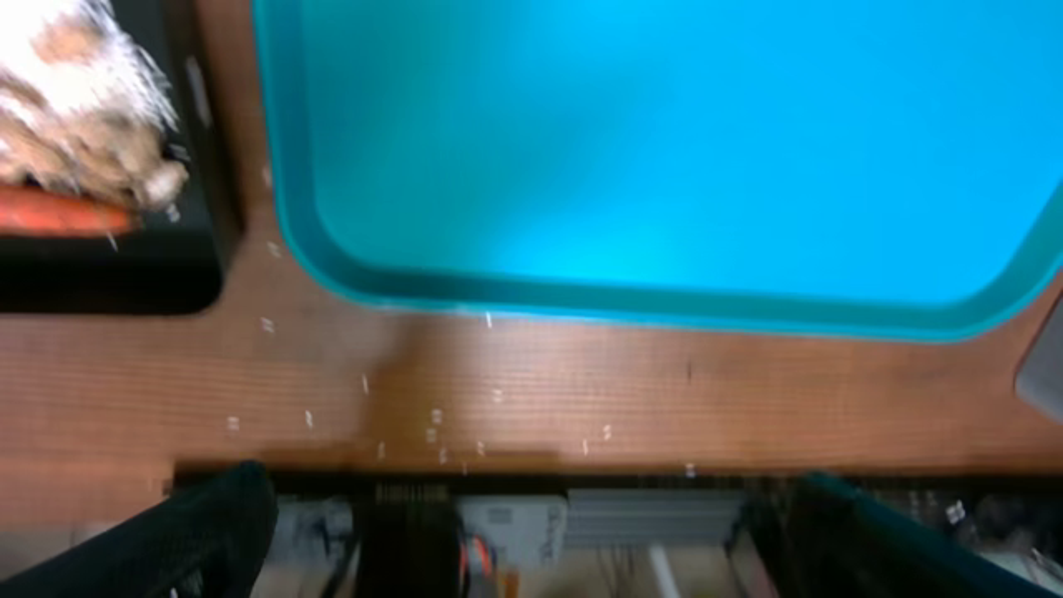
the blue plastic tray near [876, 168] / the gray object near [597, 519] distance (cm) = 27.5
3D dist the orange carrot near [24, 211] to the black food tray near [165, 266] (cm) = 5.5
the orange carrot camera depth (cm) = 22.7
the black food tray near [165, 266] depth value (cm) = 26.4
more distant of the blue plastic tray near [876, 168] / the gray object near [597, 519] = gray object
